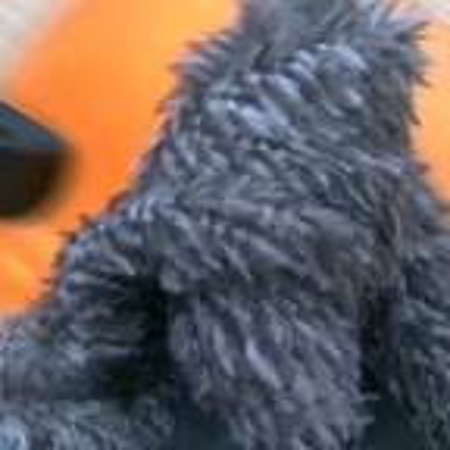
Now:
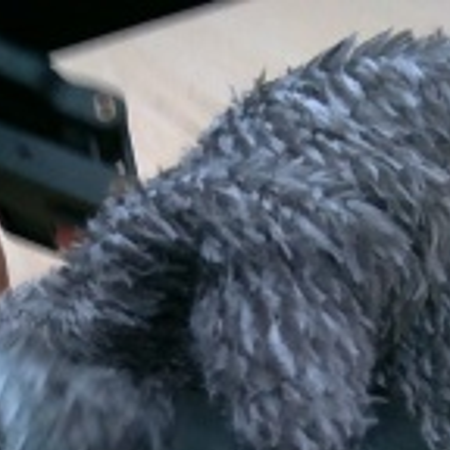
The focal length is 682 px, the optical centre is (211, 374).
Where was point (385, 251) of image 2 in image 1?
moved
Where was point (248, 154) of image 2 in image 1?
moved
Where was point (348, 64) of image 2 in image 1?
moved
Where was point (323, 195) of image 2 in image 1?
moved
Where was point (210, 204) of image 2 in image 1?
moved
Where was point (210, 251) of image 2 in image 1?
moved
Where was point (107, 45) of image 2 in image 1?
out of view
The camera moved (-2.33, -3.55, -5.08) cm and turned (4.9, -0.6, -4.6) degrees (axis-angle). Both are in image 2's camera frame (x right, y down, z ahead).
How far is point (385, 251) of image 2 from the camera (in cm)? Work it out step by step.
In image 1: it moved, so can't triangulate
Depth ≈ 8.2 cm
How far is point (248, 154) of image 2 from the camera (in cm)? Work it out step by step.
In image 1: it moved, so can't triangulate
Depth ≈ 8.6 cm
